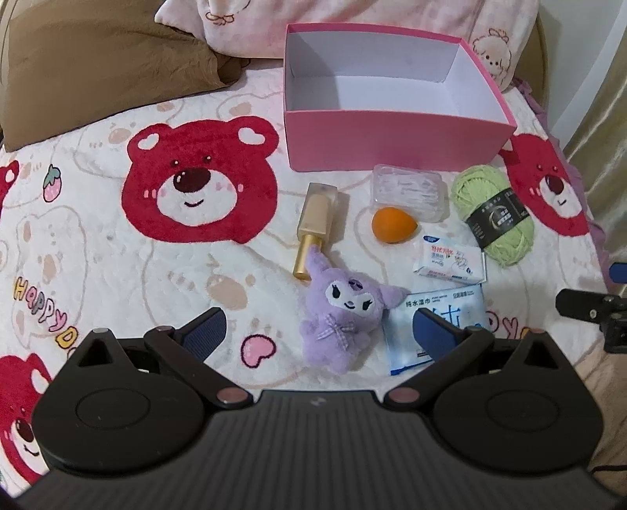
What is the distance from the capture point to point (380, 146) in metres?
0.320

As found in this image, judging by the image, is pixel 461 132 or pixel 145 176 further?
pixel 145 176

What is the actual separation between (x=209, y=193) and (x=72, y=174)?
26.3cm

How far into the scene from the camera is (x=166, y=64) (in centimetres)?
33.7

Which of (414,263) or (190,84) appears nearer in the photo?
(414,263)

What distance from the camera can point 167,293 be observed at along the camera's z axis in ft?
0.941

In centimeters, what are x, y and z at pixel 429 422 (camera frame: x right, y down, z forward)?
(2.4, 3.8, 5.2)

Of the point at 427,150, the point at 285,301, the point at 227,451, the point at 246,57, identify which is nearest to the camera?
the point at 227,451

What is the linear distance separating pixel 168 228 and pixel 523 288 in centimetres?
44.9

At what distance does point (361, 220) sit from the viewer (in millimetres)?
340

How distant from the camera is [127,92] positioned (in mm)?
346

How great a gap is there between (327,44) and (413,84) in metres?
0.163

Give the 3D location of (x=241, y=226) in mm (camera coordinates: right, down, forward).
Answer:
(-87, -25, 326)

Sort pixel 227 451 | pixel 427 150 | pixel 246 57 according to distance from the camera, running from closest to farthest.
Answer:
1. pixel 227 451
2. pixel 427 150
3. pixel 246 57

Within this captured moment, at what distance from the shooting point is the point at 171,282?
292 millimetres

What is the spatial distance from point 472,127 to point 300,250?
0.817ft

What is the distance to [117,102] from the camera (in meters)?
0.351

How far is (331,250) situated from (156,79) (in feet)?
1.216

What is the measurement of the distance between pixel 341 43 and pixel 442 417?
462mm

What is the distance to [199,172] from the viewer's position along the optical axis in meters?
0.348

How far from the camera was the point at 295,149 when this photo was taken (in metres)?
0.313

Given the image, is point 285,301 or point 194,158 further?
point 194,158

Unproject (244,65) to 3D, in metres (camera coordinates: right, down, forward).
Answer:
(-0.128, -0.315, 0.428)
